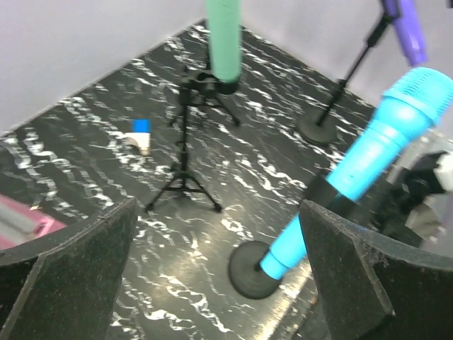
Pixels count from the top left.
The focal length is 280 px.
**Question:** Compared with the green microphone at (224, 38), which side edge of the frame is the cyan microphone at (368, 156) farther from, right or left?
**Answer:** Left

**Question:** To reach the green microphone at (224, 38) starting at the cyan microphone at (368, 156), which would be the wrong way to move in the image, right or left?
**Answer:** Right

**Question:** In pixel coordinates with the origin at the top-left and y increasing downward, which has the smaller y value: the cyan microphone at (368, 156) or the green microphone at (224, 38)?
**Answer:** The green microphone

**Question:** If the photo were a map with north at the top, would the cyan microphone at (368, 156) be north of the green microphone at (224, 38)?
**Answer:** No

